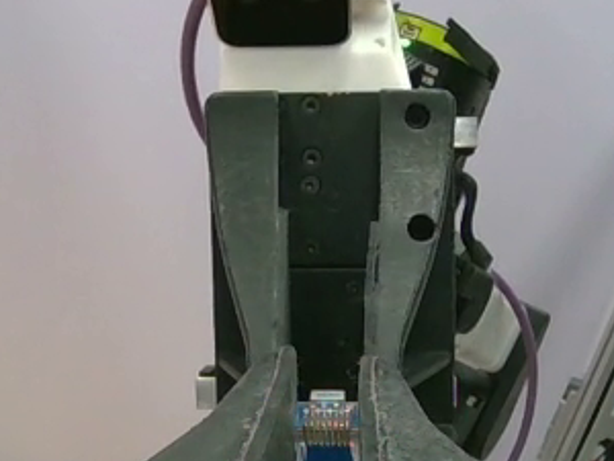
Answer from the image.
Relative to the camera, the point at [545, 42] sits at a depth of 738 mm.
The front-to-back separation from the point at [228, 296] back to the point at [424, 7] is 525 mm.
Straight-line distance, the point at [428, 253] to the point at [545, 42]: 591 mm.
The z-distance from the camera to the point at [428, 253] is 207 mm.
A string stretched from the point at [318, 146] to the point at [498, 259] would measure 583 mm.
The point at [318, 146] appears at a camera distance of 236 mm.
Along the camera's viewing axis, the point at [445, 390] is 224 mm out.
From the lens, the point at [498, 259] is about 786 mm away.
